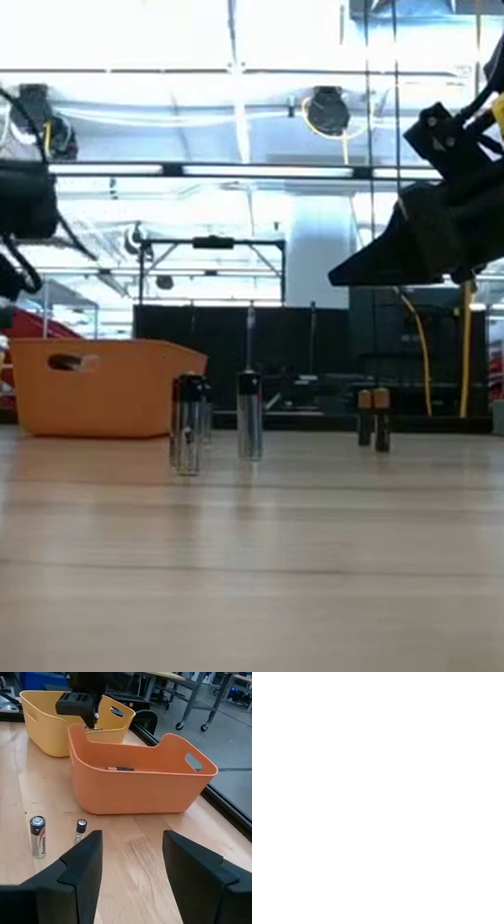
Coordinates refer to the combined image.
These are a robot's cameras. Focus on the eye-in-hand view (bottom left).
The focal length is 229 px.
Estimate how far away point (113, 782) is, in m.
0.267
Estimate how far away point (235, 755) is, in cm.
320.9
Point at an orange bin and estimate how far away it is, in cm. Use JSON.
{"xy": [139, 773], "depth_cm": 26.3}
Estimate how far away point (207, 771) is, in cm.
33.4
